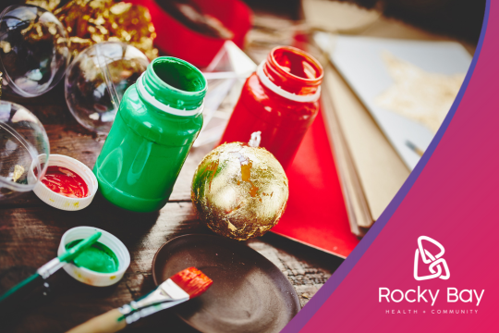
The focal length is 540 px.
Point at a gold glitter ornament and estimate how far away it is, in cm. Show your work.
Position in the image: (239, 191)
Opposite edges: (205, 156), (274, 225)
Size in pixels = sqrt((274 - 205)^2 + (225 - 156)^2) = 98 px
True size: about 5.6 cm
Depth = focal length * true size / size in pixels = 540 * 5.6 / 98 = 30.9 cm
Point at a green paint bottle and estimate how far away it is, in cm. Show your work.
Position in the image: (152, 136)
Opposite edges: (121, 206), (184, 62)
Size in pixels = sqrt((184 - 121)^2 + (206 - 62)^2) = 157 px
True size: about 8.8 cm
Depth = focal length * true size / size in pixels = 540 * 8.8 / 157 = 30.3 cm
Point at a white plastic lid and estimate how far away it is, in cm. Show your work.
Position in the image: (89, 273)
Opposite edges: (63, 236), (123, 274)
Size in pixels = sqrt((123 - 63)^2 + (274 - 236)^2) = 71 px
True size: about 3.7 cm
Depth = focal length * true size / size in pixels = 540 * 3.7 / 71 = 28.1 cm
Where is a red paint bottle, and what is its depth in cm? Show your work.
Position in the image: (278, 103)
Opposite edges: (260, 145), (304, 52)
Size in pixels = sqrt((304 - 260)^2 + (145 - 52)^2) = 103 px
True size: about 6.9 cm
Depth = focal length * true size / size in pixels = 540 * 6.9 / 103 = 36.2 cm
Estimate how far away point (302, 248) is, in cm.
36.0
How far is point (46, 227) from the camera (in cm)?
29.4
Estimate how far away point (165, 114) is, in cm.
29.0
